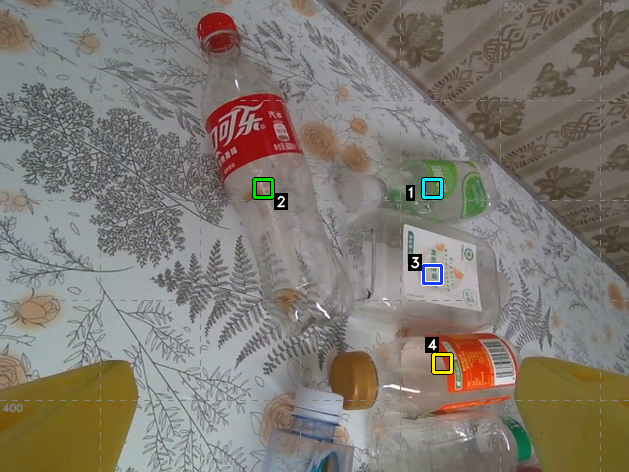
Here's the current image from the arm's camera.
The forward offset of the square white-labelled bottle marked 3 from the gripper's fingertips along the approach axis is 0.197 m.
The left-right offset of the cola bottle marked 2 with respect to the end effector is 0.038 m to the left.
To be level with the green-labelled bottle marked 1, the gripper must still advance 0.247 m.
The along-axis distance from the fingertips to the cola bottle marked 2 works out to 0.174 m.
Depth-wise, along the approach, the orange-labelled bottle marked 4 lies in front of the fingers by 0.145 m.
